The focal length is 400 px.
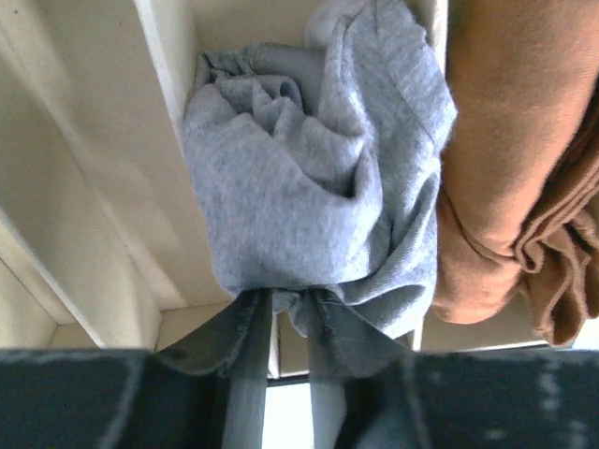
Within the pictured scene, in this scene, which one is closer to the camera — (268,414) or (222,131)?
(222,131)

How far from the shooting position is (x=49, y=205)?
125mm

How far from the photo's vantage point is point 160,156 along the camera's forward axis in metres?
0.148

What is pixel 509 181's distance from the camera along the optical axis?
0.336ft

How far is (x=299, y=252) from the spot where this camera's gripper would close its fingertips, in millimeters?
52

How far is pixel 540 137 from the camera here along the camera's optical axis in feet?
0.309

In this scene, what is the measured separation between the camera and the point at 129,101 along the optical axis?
0.134 m

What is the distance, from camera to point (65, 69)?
0.126 metres

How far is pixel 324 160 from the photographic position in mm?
94

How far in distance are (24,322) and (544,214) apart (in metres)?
0.212

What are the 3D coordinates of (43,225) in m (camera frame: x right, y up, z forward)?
(-0.078, 0.000, 0.120)

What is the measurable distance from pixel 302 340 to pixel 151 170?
0.308 ft

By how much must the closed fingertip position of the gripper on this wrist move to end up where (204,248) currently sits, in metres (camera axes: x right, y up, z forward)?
(-0.037, 0.009, 0.028)

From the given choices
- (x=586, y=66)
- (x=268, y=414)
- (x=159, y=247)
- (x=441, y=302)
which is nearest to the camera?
(x=586, y=66)

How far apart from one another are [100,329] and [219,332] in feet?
0.256

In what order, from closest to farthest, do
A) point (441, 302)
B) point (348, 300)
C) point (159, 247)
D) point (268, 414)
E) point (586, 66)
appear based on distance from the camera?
point (586, 66) < point (348, 300) < point (441, 302) < point (159, 247) < point (268, 414)

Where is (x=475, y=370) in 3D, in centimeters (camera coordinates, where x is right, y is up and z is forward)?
(1.5, -1.2, 3.4)

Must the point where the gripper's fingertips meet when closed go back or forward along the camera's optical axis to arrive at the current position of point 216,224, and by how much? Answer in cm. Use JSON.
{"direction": "back", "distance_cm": 4.3}

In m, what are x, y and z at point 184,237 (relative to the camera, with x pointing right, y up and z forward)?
(-0.050, -0.005, 0.172)

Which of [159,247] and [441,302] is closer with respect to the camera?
[441,302]

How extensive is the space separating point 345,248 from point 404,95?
3.7cm

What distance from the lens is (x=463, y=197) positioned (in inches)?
4.48

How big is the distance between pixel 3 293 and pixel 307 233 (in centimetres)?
15.4

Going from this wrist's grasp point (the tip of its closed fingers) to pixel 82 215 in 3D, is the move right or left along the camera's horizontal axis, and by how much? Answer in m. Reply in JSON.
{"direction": "left", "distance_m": 0.073}

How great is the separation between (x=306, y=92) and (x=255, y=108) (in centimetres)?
1.6

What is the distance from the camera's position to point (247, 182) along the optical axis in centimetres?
9.6

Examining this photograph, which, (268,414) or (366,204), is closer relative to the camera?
(366,204)
